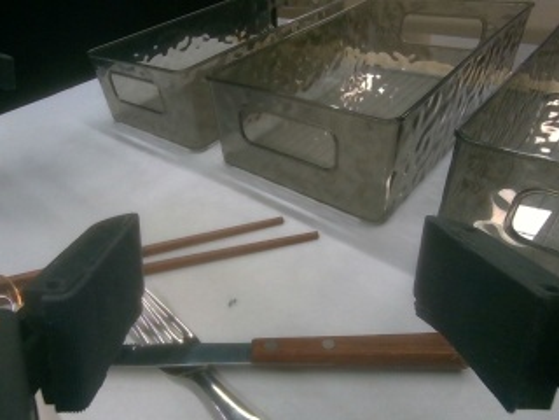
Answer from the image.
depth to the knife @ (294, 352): 7.0 inches
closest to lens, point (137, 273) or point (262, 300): point (137, 273)
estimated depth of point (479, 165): 7.4 inches
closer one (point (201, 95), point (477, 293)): point (477, 293)
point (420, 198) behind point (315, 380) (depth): 3.8 inches
